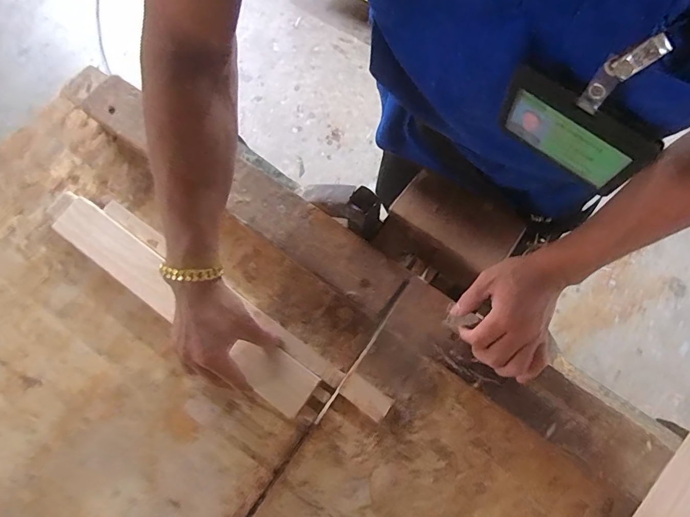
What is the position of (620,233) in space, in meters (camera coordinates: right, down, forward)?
(0.248, -0.023, 0.336)

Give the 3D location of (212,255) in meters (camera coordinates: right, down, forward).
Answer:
(-0.126, -0.003, 0.409)

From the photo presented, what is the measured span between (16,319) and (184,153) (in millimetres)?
381

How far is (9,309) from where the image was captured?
0.57m

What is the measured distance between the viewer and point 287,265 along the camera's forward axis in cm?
53.4

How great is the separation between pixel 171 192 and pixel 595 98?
13.18 inches

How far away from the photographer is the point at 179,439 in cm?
49.3

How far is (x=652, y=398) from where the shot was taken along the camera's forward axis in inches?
41.27

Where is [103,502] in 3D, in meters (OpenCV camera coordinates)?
(-0.266, 0.273, 0.483)

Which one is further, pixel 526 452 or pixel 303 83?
pixel 303 83

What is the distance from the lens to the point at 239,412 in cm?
49.4

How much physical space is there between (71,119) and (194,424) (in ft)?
1.55

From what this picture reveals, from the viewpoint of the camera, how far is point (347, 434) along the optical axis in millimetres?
470

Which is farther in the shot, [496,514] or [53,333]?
[53,333]

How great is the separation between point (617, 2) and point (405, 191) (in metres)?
0.34

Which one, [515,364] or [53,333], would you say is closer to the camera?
[515,364]

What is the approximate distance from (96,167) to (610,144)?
63.9cm

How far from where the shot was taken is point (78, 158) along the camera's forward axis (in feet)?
2.04

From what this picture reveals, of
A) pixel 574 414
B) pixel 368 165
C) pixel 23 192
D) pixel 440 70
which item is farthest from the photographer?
pixel 368 165

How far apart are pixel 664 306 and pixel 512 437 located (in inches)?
41.80

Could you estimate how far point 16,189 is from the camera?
60.6cm

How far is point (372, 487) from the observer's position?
0.45 m

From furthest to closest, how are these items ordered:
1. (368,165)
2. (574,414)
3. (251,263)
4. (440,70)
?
1. (368,165)
2. (251,263)
3. (574,414)
4. (440,70)
